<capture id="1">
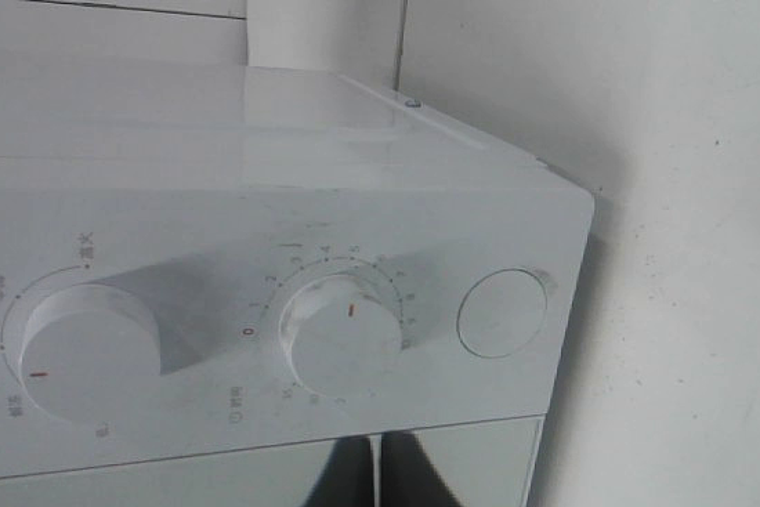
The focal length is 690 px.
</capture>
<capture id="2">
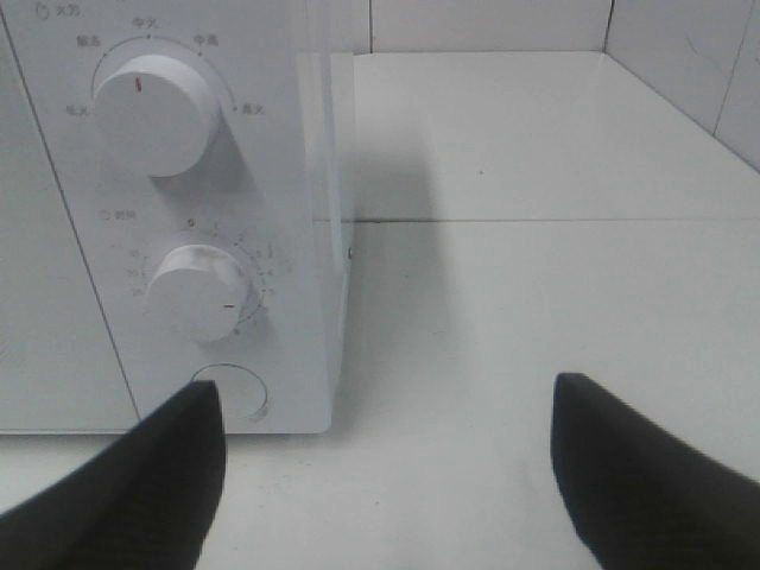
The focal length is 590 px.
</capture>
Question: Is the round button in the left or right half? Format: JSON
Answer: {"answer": "left"}

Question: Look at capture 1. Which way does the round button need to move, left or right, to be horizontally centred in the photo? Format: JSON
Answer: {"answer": "left"}

